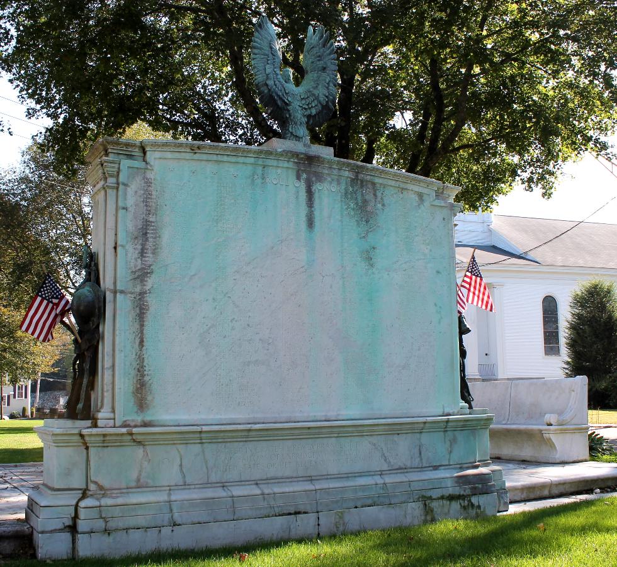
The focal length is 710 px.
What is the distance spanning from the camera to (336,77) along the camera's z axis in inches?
321

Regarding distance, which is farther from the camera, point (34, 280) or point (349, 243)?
point (34, 280)

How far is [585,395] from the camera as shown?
473 inches

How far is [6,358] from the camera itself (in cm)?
3522

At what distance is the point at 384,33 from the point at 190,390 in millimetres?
10859

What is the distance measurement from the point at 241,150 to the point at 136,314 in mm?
1961

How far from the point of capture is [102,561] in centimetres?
568

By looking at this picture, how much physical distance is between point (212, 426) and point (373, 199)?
10.3ft

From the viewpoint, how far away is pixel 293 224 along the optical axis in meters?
7.36

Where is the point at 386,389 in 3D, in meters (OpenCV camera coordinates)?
(0.84, 1.15, 7.64)

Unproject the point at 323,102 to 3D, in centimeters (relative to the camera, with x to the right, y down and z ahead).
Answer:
(18, -205, 802)

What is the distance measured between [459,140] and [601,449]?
9.09 m

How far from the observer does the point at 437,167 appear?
736 inches

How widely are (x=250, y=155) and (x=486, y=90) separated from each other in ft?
35.9

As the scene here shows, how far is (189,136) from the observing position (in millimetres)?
17312

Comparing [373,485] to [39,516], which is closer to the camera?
[39,516]

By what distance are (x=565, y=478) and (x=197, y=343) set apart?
559cm

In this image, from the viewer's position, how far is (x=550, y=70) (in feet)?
55.4

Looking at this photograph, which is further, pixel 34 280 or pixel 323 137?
pixel 34 280

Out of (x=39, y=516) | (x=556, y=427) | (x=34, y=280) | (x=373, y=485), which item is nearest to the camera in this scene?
(x=39, y=516)

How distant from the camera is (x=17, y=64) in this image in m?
16.0

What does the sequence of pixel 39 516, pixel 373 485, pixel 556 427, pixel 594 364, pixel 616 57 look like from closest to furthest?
pixel 39 516, pixel 373 485, pixel 556 427, pixel 616 57, pixel 594 364

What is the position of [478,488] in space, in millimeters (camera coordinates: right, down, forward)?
(1885, 2272, 7805)
